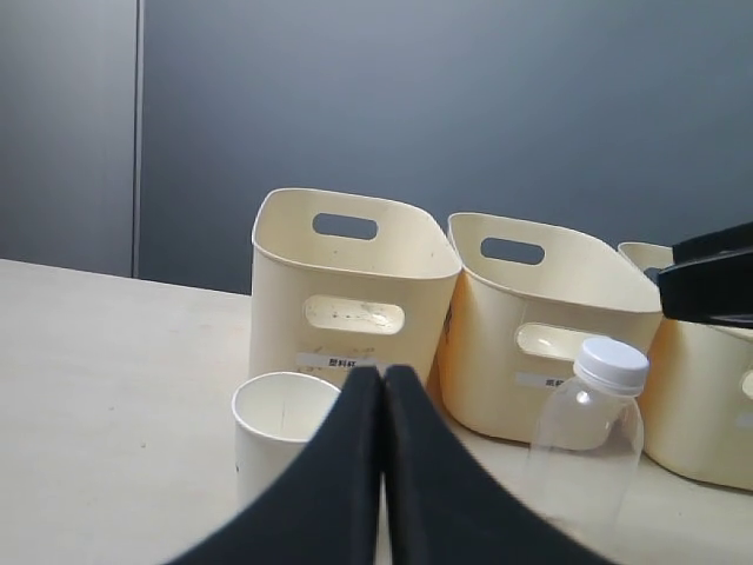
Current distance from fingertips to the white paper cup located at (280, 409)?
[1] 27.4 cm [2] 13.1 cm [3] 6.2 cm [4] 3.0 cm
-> [1]
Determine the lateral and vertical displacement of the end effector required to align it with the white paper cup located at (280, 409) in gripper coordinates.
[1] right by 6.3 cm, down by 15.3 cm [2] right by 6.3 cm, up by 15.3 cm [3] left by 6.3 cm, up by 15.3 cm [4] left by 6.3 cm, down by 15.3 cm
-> [4]
